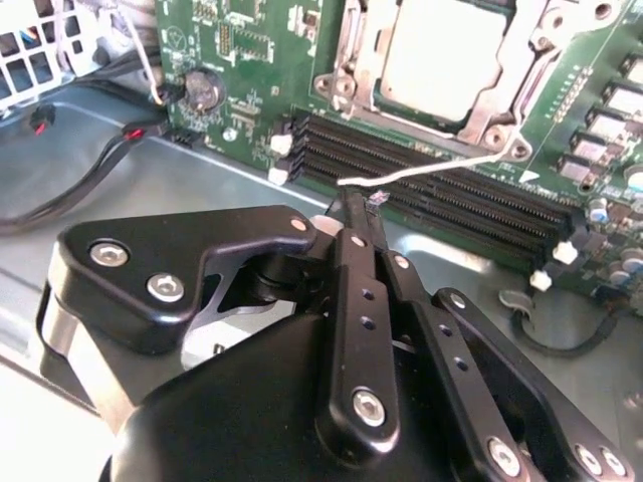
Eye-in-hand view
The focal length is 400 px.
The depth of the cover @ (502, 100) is 15.7cm.
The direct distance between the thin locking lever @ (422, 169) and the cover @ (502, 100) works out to 4.8cm.
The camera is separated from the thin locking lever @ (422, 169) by 19.4cm.
